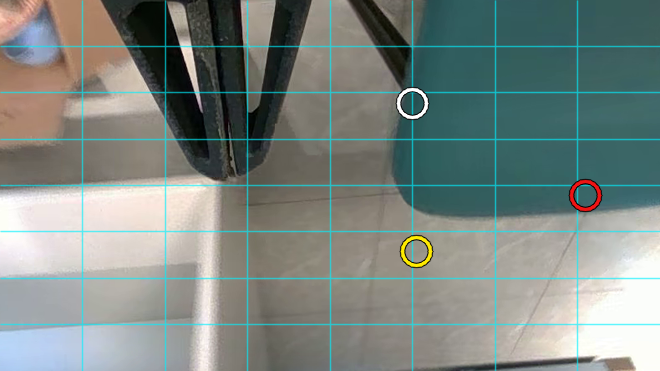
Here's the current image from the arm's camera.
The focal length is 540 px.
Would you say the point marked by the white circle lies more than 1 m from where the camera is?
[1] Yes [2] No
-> 2
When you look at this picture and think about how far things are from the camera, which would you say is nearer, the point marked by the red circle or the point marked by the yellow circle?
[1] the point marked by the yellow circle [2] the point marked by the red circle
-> 2
